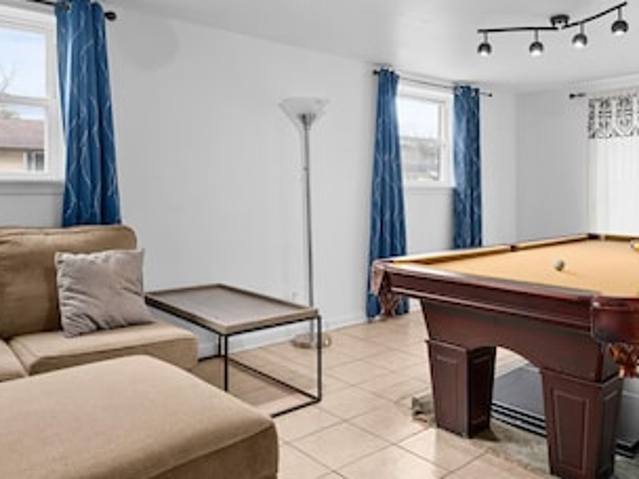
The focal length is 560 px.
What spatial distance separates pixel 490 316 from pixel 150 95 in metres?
2.74

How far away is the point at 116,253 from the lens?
3.32 m

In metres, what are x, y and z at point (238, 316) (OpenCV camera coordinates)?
(-0.43, 0.42, 3.28)

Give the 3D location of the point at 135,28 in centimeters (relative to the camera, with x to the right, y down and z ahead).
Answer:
(-119, -141, 382)

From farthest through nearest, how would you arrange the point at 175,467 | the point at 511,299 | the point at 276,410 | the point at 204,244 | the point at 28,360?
the point at 204,244
the point at 276,410
the point at 28,360
the point at 511,299
the point at 175,467

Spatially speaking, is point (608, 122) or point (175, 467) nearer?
point (175, 467)

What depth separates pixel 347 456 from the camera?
8.66 feet

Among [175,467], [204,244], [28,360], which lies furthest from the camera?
[204,244]

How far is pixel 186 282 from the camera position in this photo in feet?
13.6

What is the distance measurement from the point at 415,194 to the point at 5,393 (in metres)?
4.25

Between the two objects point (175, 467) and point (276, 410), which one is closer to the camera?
point (175, 467)

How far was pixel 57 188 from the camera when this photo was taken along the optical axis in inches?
143

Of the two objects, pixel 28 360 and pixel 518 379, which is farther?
pixel 518 379

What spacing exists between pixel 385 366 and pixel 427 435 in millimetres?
1110

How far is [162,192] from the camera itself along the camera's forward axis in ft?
13.2

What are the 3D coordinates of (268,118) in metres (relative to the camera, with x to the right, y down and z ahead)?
(-0.38, -0.97, 4.47)

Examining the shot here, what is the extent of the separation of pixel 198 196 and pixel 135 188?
448 mm

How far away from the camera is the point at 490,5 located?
332 centimetres

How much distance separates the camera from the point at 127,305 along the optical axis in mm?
3195

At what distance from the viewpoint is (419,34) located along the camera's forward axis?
159 inches

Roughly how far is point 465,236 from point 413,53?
2148mm

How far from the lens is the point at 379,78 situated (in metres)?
4.99

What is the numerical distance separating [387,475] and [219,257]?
2311 mm
